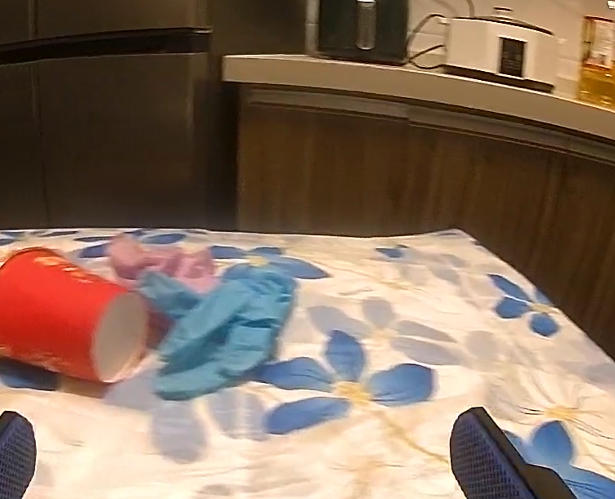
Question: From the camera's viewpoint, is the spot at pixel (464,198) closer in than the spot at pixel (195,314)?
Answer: no

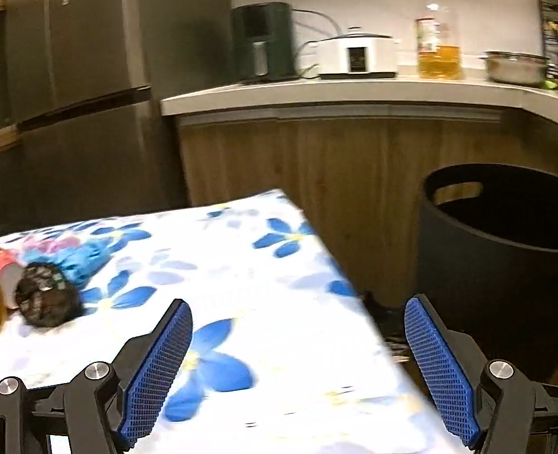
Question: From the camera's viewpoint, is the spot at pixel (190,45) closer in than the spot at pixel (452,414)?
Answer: no

